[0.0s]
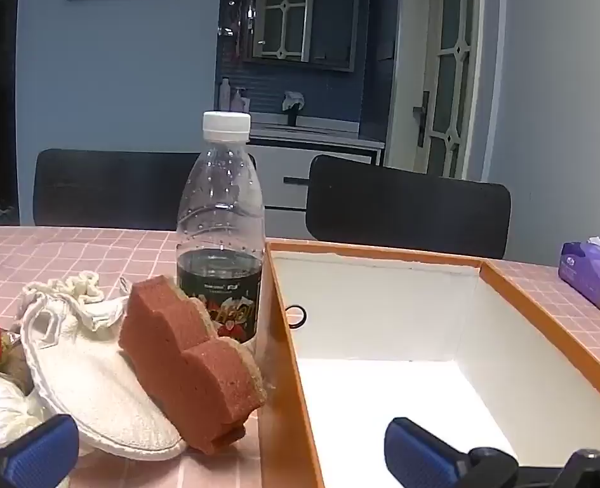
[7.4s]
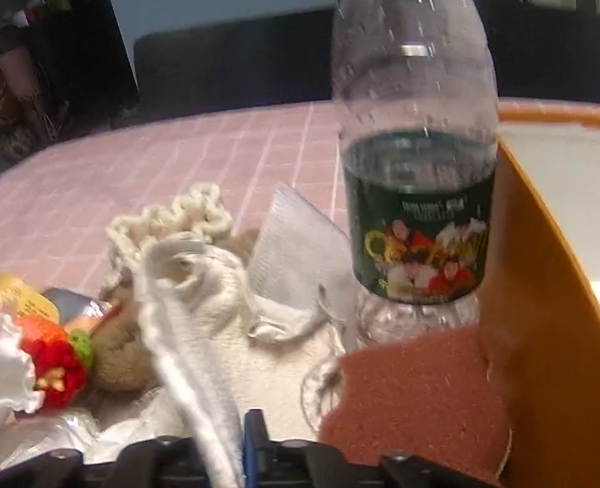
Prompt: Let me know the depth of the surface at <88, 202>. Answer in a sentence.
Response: That's 0.482 m.

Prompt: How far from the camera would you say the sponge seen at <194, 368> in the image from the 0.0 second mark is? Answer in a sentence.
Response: It's about 0.264 m away.

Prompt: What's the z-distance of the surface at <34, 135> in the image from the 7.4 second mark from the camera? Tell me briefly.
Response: Depth: 2.548 m.

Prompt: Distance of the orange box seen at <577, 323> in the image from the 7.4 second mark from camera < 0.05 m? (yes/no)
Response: No.

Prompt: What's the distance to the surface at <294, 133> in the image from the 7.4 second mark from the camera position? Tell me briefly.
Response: Depth: 0.537 m.

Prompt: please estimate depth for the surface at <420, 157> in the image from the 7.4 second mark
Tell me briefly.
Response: 0.154 m.

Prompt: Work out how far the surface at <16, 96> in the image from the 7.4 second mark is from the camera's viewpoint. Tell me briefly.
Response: Somewhere near 2.435 m.

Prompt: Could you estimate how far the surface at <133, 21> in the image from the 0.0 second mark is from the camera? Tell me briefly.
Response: Maybe 1.800 m.

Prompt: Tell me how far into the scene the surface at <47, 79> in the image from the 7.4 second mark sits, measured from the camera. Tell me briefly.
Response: 2.597 m.

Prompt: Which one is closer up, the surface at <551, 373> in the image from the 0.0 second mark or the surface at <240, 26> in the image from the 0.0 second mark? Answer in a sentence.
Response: The surface at <551, 373> in the image from the 0.0 second mark is closer.

